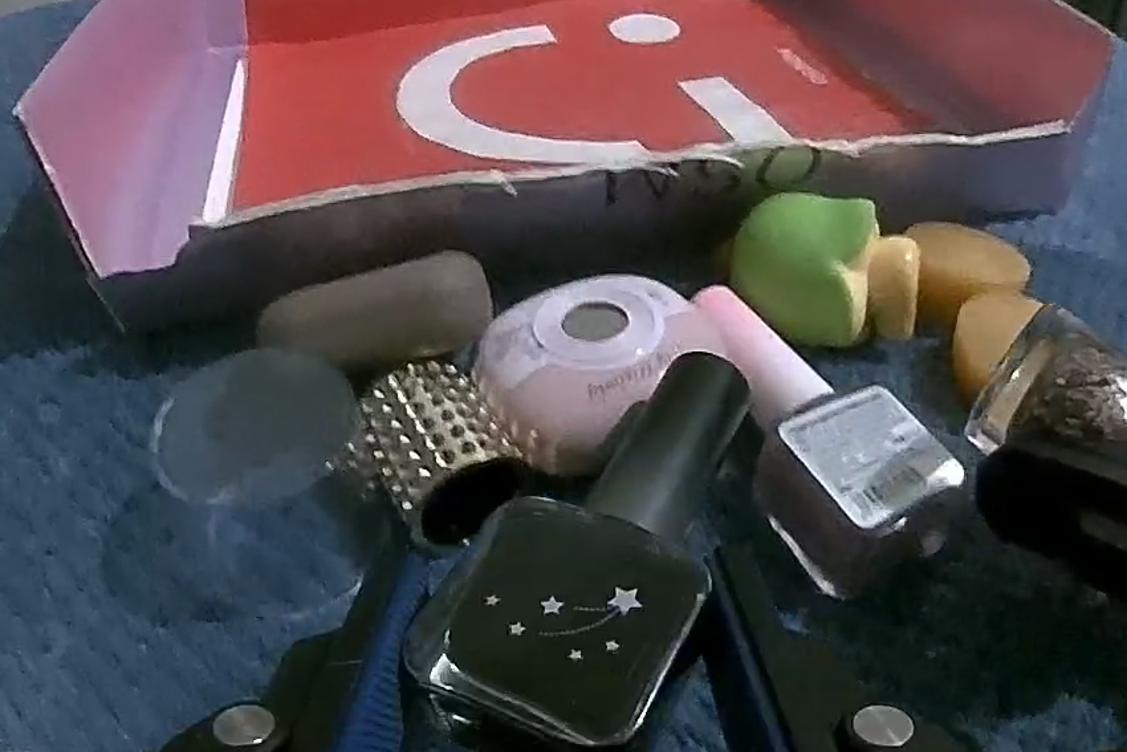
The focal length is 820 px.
At which pixel can you see a black nail polish bottle, and how far away, in cm?
(566, 635), 10.1 cm
Find a pink cap. Give the pixel, then the depth in cm.
(764, 352), 17.4 cm
At which pixel can you see the gold studded tube, and how far away, in cm?
(434, 437), 14.8 cm
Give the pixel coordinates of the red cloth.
No red cloth in this image
